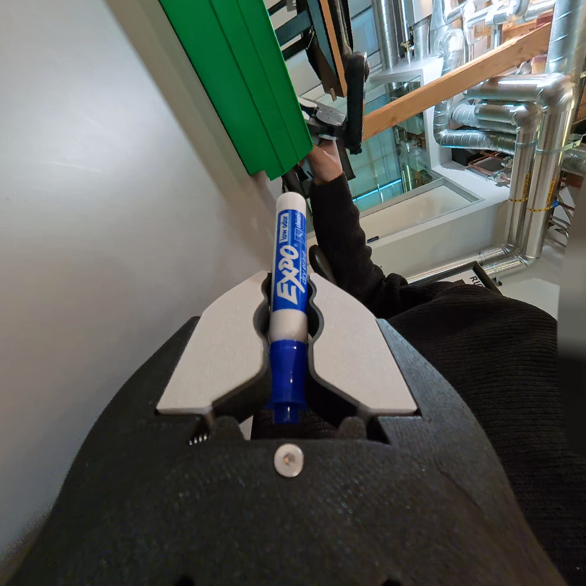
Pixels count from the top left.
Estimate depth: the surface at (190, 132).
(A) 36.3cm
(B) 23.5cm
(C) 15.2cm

B

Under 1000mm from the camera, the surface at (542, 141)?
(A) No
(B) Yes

A

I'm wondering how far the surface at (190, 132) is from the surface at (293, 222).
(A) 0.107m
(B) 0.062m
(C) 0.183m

C

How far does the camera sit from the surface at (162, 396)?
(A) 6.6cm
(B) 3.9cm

A

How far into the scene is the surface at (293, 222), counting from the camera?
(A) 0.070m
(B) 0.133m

B

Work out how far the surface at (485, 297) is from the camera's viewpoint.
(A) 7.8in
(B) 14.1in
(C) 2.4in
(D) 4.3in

B

